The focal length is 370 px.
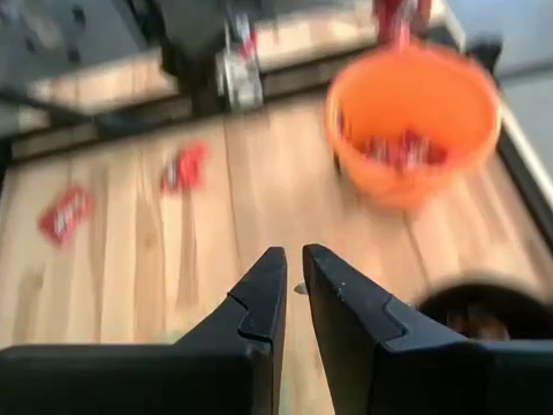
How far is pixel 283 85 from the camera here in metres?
0.587

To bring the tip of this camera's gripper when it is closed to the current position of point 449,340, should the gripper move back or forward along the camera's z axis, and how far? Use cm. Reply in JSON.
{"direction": "back", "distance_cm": 5.0}

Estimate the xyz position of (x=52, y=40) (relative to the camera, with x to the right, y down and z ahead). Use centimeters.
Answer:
(-128.4, -95.4, 211.0)

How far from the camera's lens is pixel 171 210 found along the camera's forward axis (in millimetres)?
528

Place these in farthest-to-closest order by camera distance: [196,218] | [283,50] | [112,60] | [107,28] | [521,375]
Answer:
[107,28]
[112,60]
[283,50]
[196,218]
[521,375]

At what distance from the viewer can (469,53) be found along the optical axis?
0.527m

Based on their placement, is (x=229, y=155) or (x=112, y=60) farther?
(x=112, y=60)

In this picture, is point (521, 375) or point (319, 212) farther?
point (319, 212)

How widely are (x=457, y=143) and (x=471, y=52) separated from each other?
0.194m

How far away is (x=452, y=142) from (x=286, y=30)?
37.2 cm

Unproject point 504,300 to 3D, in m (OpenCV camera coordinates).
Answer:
(0.194, 0.079, 0.322)

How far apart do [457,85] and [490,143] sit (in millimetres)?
93

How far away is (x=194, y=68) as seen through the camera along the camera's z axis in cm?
48.8

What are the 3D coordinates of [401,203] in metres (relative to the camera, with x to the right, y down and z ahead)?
(0.143, -0.005, 0.434)

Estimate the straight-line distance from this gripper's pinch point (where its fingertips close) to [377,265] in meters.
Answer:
0.359

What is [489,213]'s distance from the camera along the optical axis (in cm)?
45.3

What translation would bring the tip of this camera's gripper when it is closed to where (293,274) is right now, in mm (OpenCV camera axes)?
(12, 64, 349)

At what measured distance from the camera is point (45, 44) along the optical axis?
2127 millimetres

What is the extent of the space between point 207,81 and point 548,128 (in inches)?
55.62

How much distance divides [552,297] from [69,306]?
57.2 cm

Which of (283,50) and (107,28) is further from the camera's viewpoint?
(107,28)

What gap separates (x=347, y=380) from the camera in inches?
2.88

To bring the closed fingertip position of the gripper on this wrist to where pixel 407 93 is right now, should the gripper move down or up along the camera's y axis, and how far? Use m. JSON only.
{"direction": "up", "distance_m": 0.152}

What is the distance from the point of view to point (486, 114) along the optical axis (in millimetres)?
371

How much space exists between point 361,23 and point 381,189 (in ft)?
1.254

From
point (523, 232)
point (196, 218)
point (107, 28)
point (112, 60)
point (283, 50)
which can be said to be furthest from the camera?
point (107, 28)

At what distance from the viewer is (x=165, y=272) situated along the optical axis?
0.487 metres
